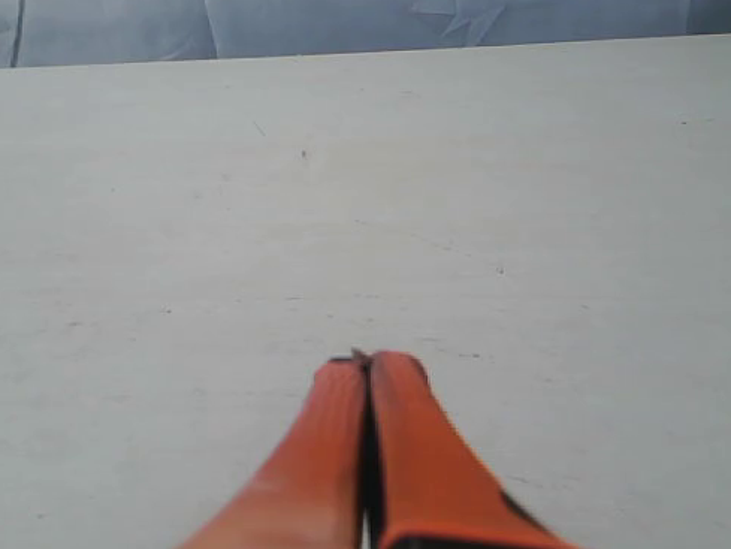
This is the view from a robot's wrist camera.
- the spot at pixel (511,397) z distance from camera: 0.34 metres.
- the spot at pixel (341,338) → the spot at pixel (266,265) length: 0.08 metres.
- the spot at pixel (23,370) to the spot at pixel (511,397) straight line: 0.24 metres.
- the spot at pixel (707,247) ↔ the spot at pixel (6,273) distance: 0.40 metres.
- farther from viewpoint the spot at pixel (23,370) vs the spot at pixel (6,273): The spot at pixel (6,273).
- camera-to-spot at pixel (707,247) distance: 0.41 metres.
- distance camera to the spot at pixel (387,287): 0.41 metres.
